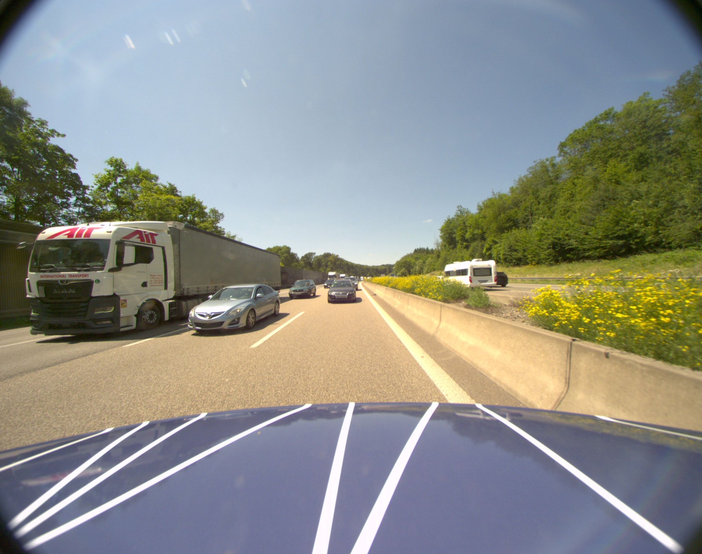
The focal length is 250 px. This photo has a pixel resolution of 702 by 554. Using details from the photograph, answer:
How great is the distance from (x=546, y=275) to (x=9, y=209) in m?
51.3

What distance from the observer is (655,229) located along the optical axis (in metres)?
23.3

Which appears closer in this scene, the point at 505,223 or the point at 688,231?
the point at 688,231

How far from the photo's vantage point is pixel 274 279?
21.3 meters

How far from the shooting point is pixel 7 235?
11.4m

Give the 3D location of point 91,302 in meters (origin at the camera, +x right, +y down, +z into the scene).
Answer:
(-7.54, 0.66, 7.14)

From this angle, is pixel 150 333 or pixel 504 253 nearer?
pixel 150 333

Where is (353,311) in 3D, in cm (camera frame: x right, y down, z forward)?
(3, 154, 1202)

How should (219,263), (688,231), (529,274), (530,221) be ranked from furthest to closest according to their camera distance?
(530,221) > (529,274) > (688,231) > (219,263)

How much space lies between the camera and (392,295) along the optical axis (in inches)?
520

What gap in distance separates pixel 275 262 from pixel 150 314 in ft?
44.4

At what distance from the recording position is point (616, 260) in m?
26.2

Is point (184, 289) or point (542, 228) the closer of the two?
point (184, 289)

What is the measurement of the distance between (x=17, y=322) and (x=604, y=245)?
44928 mm

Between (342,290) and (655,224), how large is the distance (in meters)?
32.2

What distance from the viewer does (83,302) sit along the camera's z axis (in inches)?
283

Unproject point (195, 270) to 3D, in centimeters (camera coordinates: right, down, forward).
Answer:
(-689, -43, 1083)

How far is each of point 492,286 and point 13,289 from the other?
26405 millimetres

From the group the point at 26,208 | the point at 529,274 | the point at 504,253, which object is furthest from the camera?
the point at 504,253

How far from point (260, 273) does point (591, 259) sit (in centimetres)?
3862

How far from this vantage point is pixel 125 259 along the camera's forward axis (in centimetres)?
744

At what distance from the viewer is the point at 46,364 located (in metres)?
5.54

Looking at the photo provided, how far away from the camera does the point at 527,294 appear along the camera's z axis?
16578 millimetres
